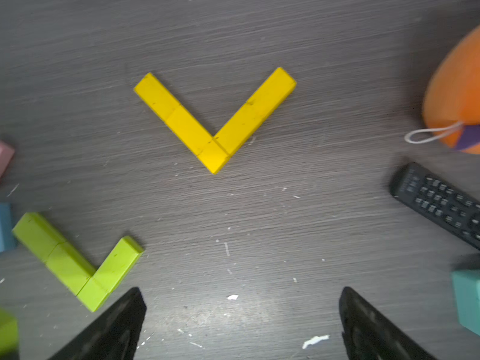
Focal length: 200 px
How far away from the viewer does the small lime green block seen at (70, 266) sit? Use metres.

0.258 metres

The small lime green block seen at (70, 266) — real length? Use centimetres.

5.9 centimetres

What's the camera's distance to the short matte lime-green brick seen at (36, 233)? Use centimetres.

26.4 centimetres

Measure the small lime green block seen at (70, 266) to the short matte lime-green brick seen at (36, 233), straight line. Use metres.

0.063 metres

